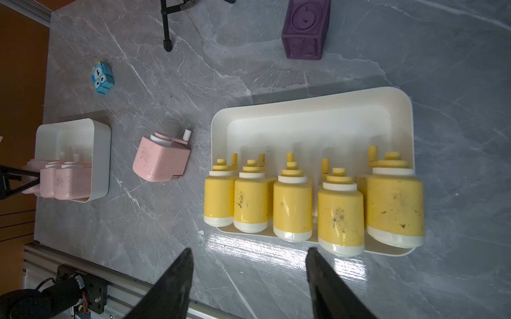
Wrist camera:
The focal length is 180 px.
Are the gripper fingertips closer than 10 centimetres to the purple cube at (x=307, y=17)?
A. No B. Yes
A
